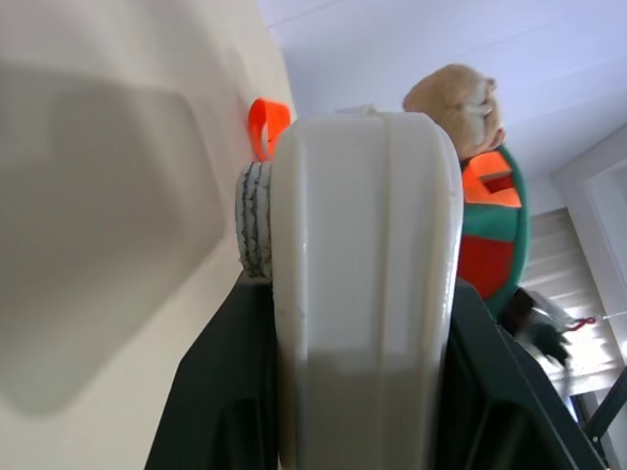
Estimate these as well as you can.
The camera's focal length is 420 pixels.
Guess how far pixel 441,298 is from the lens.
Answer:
Somewhere near 6.1 centimeters.
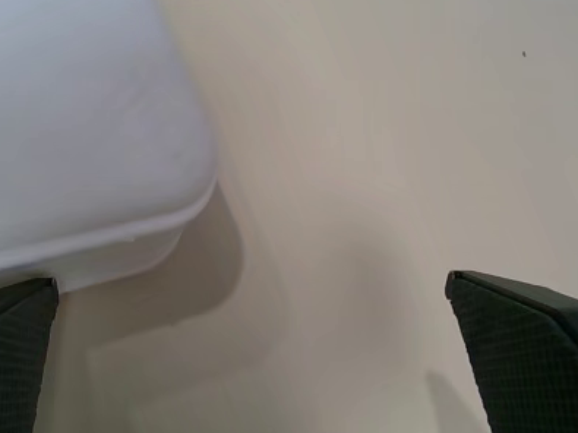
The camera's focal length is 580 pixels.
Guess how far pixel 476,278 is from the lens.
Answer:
Somewhere near 9.7 centimeters.
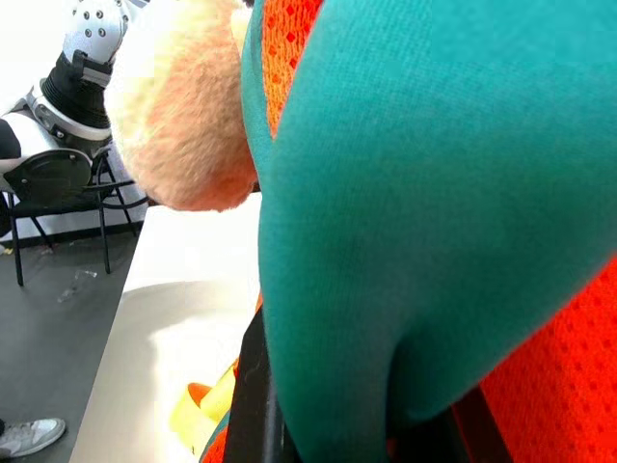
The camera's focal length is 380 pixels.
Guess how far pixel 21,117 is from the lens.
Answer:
Somewhere near 29.4 centimeters.
